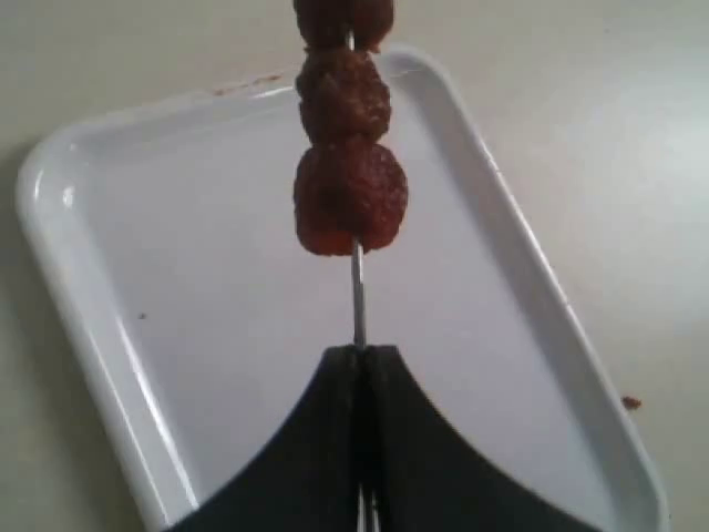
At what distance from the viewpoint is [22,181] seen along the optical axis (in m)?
0.193

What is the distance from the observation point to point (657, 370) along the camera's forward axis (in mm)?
277

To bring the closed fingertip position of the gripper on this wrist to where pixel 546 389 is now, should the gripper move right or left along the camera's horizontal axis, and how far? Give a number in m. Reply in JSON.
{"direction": "right", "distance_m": 0.087}

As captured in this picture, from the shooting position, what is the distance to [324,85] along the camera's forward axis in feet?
0.356

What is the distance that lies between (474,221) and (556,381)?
83 mm

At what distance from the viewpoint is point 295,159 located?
0.779ft

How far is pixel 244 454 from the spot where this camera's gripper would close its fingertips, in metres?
0.099

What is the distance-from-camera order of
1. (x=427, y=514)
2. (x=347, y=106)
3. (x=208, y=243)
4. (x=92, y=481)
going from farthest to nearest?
(x=208, y=243) > (x=92, y=481) > (x=347, y=106) > (x=427, y=514)

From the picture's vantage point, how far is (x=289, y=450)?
77 mm

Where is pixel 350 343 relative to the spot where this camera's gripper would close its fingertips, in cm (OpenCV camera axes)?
(-0.2, 1.0, 10.3)

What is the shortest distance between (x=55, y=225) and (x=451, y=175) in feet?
0.558

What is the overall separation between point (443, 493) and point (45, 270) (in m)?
0.170

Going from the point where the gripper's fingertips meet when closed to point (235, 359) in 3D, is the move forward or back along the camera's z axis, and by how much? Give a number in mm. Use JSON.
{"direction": "forward", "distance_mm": 86}

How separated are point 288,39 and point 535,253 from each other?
15.4 cm

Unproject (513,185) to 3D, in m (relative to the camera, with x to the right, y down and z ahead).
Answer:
(0.082, -0.028, 0.279)

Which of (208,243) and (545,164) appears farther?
(545,164)

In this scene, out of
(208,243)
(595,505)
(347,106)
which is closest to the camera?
(347,106)

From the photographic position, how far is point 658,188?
31.4cm

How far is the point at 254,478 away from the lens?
7.1 cm

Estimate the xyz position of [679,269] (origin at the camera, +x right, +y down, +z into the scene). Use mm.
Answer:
(179, 16, 302)

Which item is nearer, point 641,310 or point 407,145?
point 407,145

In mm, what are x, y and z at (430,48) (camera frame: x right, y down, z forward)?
(40, -100, 284)

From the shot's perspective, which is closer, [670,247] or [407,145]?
[407,145]

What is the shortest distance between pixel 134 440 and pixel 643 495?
0.219 metres

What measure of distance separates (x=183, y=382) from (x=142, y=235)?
0.187 feet

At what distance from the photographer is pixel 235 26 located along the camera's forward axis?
0.247 meters

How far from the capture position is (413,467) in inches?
2.83
